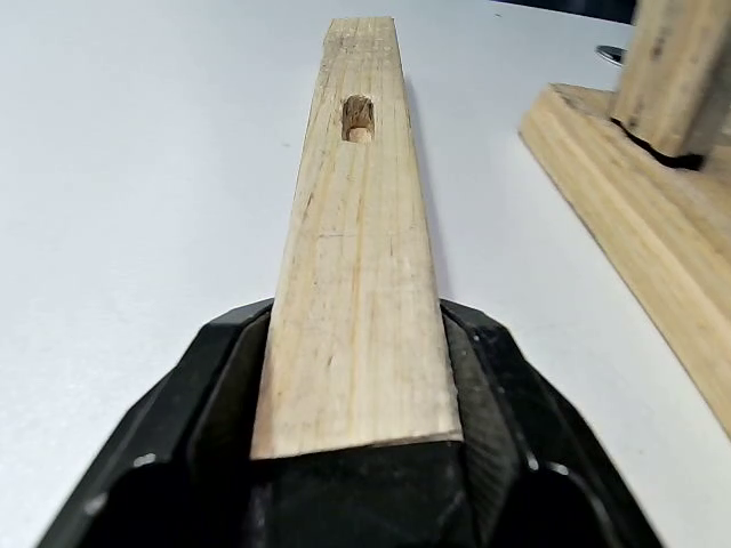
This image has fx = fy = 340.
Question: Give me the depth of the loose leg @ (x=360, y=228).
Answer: 9.5 cm

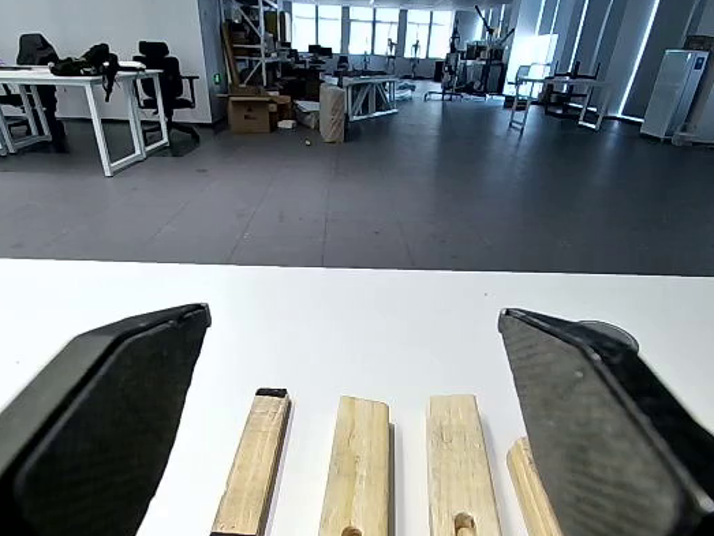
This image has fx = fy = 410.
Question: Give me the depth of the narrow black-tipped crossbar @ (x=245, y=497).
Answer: 22.2 cm

